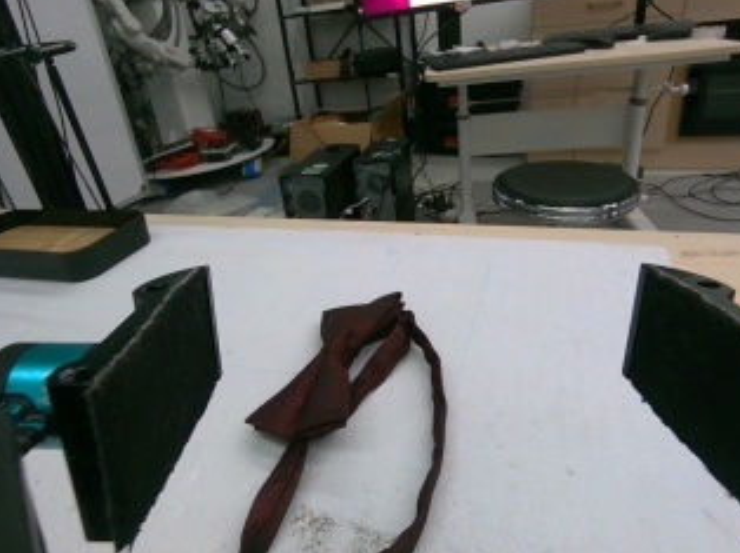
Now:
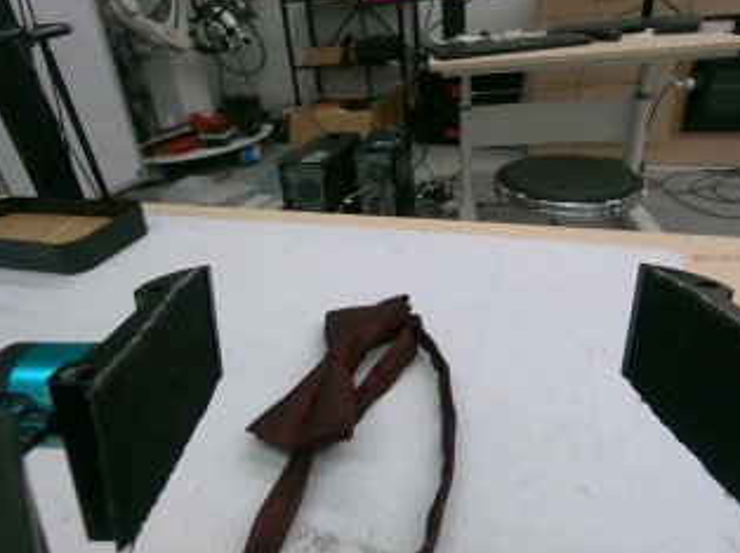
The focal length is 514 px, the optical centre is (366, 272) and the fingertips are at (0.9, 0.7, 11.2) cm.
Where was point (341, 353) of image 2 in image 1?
[336, 347]
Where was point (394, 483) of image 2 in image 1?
[387, 468]
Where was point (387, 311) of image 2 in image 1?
[381, 308]
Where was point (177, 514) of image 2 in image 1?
[180, 501]
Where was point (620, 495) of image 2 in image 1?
[605, 474]
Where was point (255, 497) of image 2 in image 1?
[253, 484]
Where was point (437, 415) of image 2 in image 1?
[428, 404]
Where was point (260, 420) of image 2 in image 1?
[258, 412]
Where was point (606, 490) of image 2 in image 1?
[591, 470]
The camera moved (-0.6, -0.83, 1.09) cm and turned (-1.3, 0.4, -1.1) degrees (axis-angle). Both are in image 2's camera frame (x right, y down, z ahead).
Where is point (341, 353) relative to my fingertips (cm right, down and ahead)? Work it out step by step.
Match in image 1: (336, 347)
Lens distortion: small
Without the rotation = (336, 347) rotated by (1.3, -0.4, 1.1) degrees = (331, 335)
Shift in y = 335 - 353 = -18 px
Pixels from centre = 335 - 272 = 63 px
Depth = (focal length * move down - pixels from centre * move ahead) / shift = (514 * (-0.83) - 63 * 1.09) / (-18) = (-426.62 - 68.67) / (-18) = -495.29 / (-18) = 27.5 cm
Right of the camera = (x - centre x) * depth / focal length = (341 - 366) * 27.5 / 514 = -1.3 cm
Down from the camera = (y - centre y) * depth / focal length = (353 - 272) * 27.5 / 514 = 4.3 cm
From the fingertips = (right, down, depth) - fingertips = (-1.3, 4.3, 27.5) - (0.9, 0.7, 11.2) = (-2.2, 3.6, 16.3) cm
If I closed now, would that point be between the fingertips? no
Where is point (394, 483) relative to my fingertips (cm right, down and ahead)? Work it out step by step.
Match in image 1: (387, 468)
Lens distortion: small
Without the rotation = (387, 468) rotated by (1.3, -0.4, 1.1) degrees = (380, 455)
Shift in y = 455 - 483 = -28 px
Pixels from centre = 455 - 272 = 183 px
Depth = (focal length * move down - pixels from centre * move ahead) / shift = (514 * (-0.83) - 183 * 1.09) / (-28) = (-426.62 - 199.47) / (-28) = -626.09 / (-28) = 22.4 cm
Right of the camera = (x - centre x) * depth / focal length = (394 - 366) * 22.4 / 514 = 1.2 cm
Down from the camera = (y - centre y) * depth / focal length = (483 - 272) * 22.4 / 514 = 9.2 cm
From the fingertips = (right, down, depth) - fingertips = (1.2, 9.2, 22.4) - (0.9, 0.7, 11.2) = (0.3, 8.5, 11.2) cm
If I closed now, would that point be between the fingertips? no
